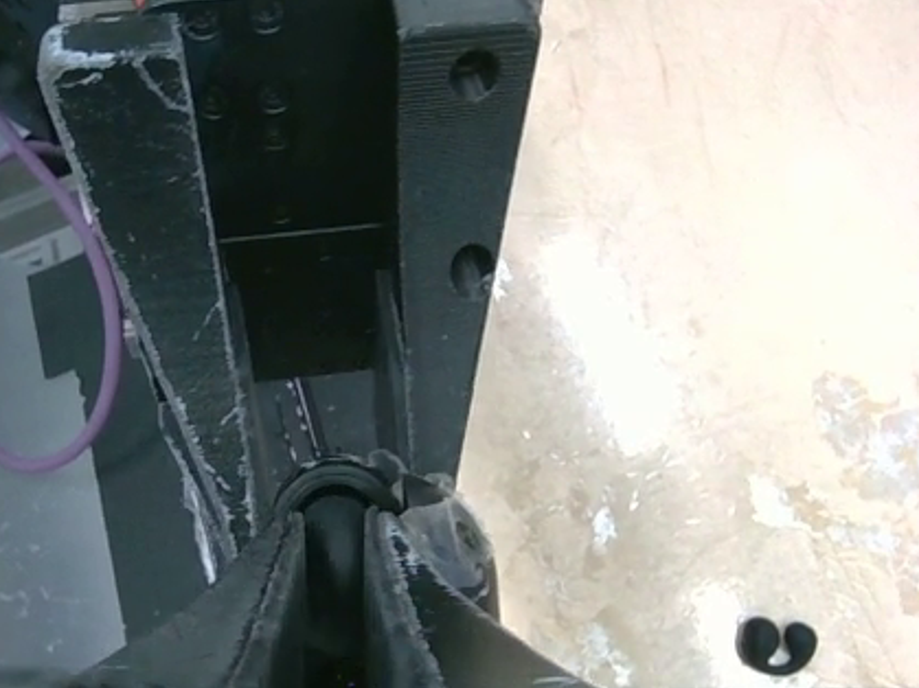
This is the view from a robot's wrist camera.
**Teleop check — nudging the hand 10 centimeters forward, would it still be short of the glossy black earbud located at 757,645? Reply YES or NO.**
NO

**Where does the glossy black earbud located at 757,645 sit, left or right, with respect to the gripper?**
Right

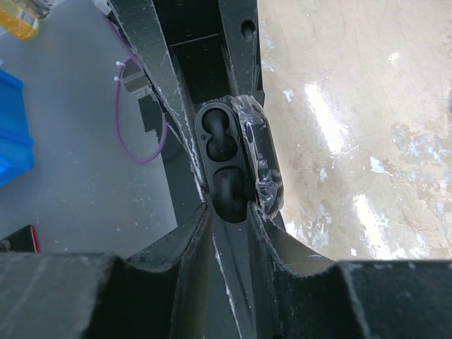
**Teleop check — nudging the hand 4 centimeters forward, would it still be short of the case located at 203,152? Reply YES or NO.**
NO

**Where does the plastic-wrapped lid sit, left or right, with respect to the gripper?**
Right

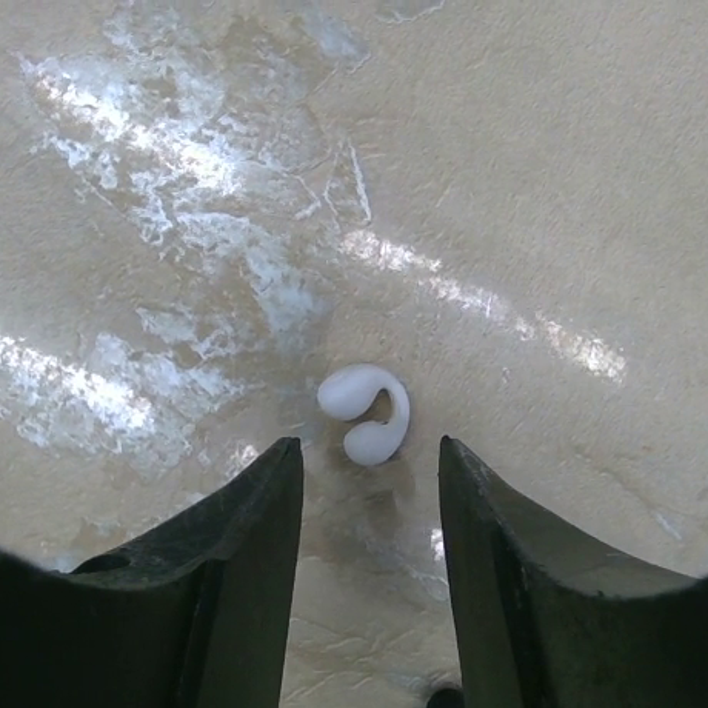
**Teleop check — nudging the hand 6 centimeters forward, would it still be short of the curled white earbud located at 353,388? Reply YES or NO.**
NO

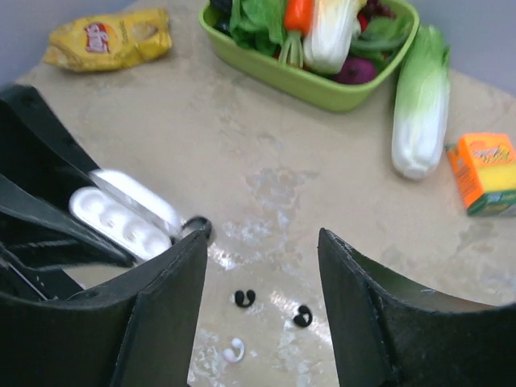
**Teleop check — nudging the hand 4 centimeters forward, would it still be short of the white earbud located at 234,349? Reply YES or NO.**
NO

